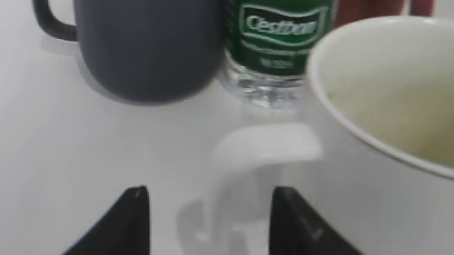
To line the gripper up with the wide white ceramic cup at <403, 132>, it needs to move 83 millimeters to the right.
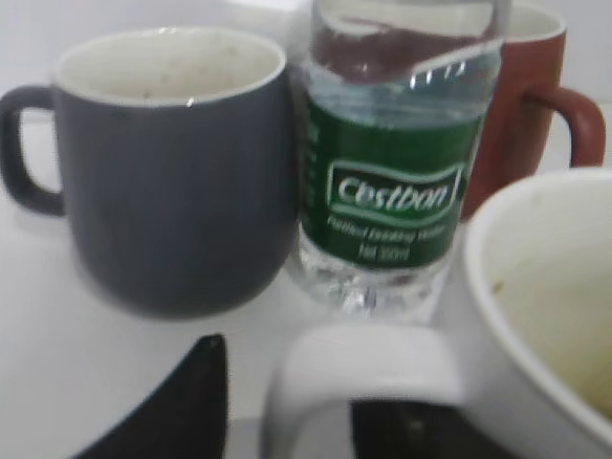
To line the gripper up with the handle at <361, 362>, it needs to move 15 millimeters to the right.
